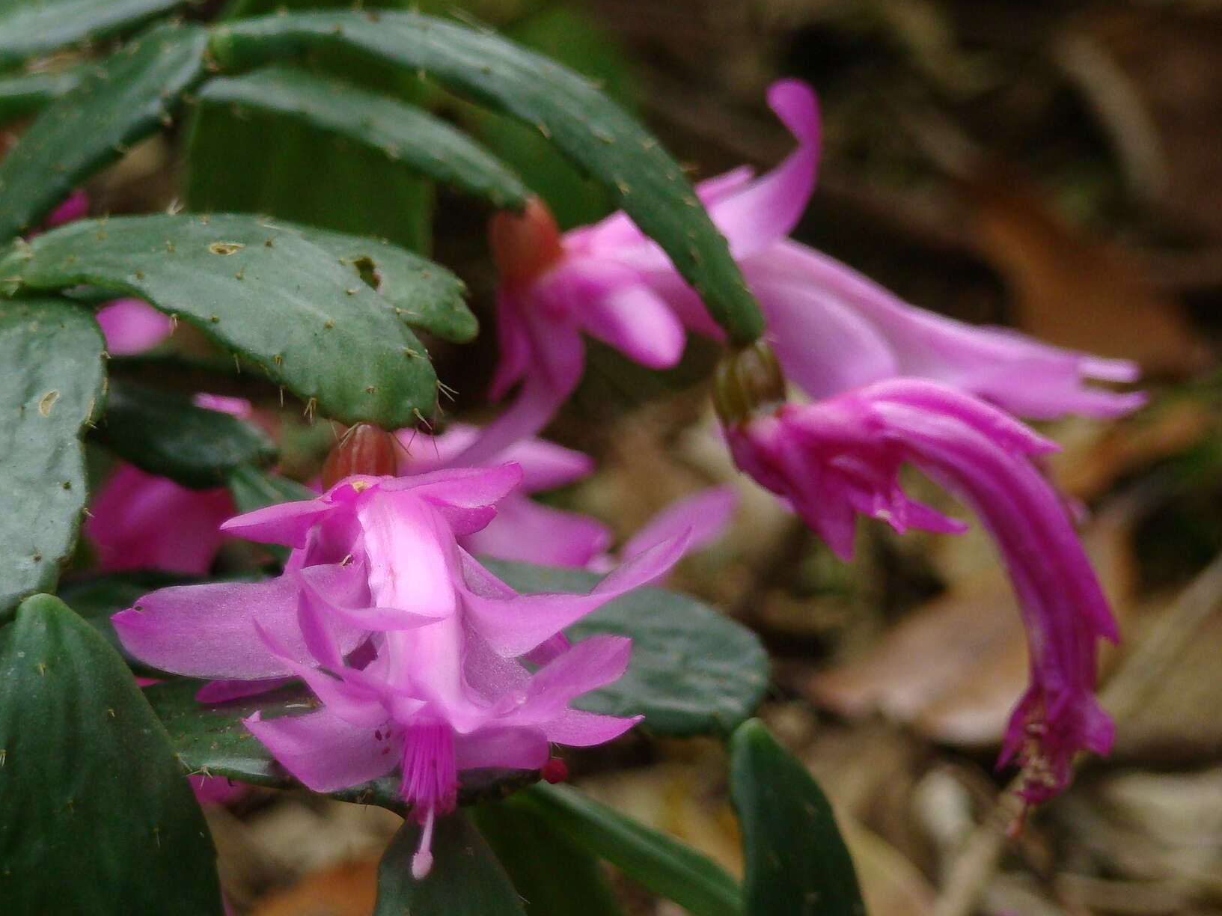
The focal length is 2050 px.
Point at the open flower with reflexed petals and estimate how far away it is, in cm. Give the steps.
Position in the image: (398, 640)
Endpoints: (122, 612), (623, 667)
Size in the image = sqrt((623 - 122)^2 + (667 - 612)^2) = 504 px
Physical size ≈ 3.5 cm
Depth = focal length * physical size / size in the image = 2050 * 3.5 / 504 = 14.2 cm
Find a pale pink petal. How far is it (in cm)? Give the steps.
Position in the image: (562, 608)
Endpoints: (480, 633), (683, 552)
Size in the image = sqrt((683 - 480)^2 + (633 - 552)^2) = 219 px
Physical size ≈ 1.5 cm
Depth = focal length * physical size / size in the image = 2050 * 1.5 / 219 = 14.0 cm
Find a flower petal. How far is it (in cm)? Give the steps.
Position in the image: (325, 748)
Endpoints: (243, 722), (396, 763)
Size in the image = sqrt((396 - 243)^2 + (763 - 722)^2) = 158 px
Physical size ≈ 1.1 cm
Depth = focal length * physical size / size in the image = 2050 * 1.1 / 158 = 14.3 cm
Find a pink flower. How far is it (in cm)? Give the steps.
Position in the image: (787, 292)
Endpoints: (502, 282), (1132, 365)
Size in the image = sqrt((1132 - 502)^2 + (365 - 282)^2) = 635 px
Physical size ≈ 5.9 cm
Depth = focal length * physical size / size in the image = 2050 * 5.9 / 635 = 19.0 cm
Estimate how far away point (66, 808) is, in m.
0.140
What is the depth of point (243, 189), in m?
0.218
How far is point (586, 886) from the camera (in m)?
0.180
